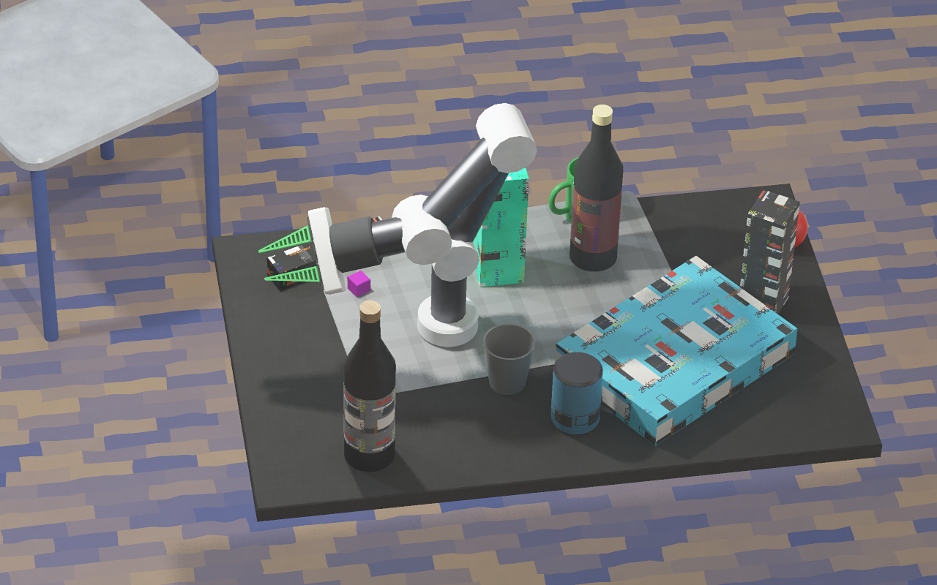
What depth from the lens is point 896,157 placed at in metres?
6.985

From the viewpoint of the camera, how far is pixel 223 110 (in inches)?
277.28

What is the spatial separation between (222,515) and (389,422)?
1.243 meters

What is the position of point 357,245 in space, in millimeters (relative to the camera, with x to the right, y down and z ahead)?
(-164, -70, 5053)

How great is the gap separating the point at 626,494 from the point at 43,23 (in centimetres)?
143.0

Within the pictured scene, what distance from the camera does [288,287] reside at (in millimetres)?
5366

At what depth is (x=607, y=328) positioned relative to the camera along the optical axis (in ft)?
17.185

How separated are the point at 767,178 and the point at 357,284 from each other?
1.783m

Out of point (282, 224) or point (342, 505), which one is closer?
point (342, 505)

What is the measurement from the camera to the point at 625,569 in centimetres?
613.6

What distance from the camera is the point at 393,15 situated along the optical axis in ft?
23.904

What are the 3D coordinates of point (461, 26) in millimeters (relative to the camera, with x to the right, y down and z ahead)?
(-15, -566, 7264)

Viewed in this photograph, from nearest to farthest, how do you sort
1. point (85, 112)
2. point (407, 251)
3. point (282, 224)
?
point (407, 251), point (85, 112), point (282, 224)

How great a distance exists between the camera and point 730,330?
206.38 inches

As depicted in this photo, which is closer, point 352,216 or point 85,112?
point 85,112

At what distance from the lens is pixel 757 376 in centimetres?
524.0

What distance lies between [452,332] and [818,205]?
5.866ft
